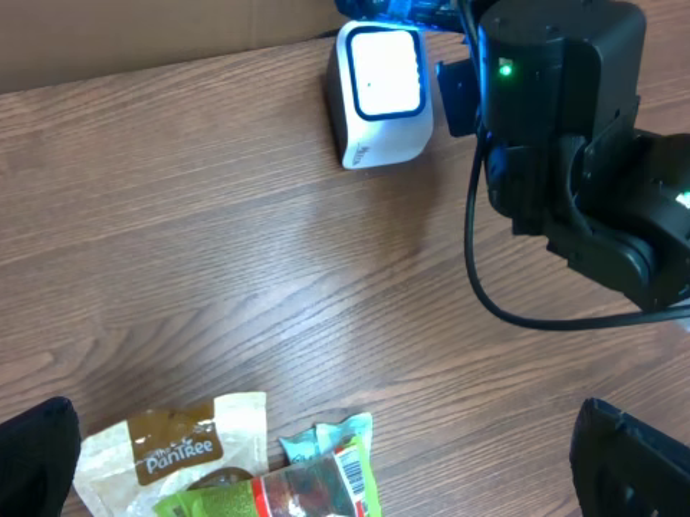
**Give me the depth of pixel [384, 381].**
approx. 45.9 cm

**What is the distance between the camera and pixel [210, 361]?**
approx. 42.6 cm

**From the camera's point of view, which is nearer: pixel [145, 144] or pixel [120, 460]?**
pixel [120, 460]

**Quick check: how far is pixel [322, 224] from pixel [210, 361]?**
approx. 17.3 cm

